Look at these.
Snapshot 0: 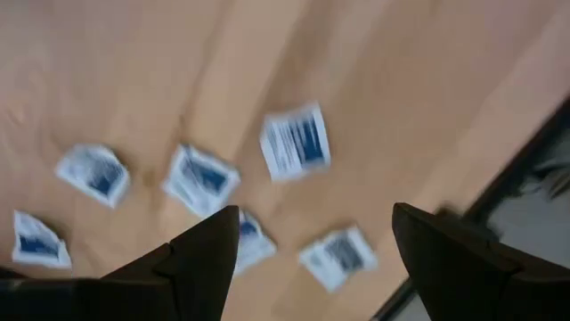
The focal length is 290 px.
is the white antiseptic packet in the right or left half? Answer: left
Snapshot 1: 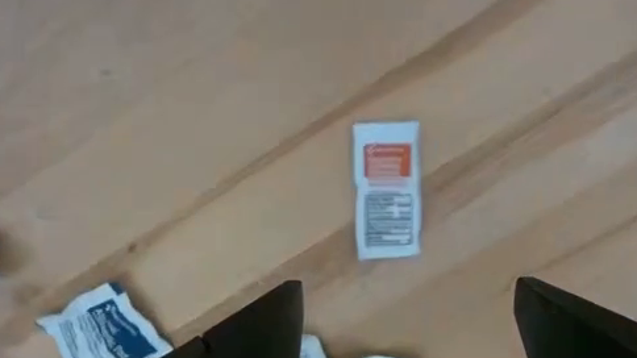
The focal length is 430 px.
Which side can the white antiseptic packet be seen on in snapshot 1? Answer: left
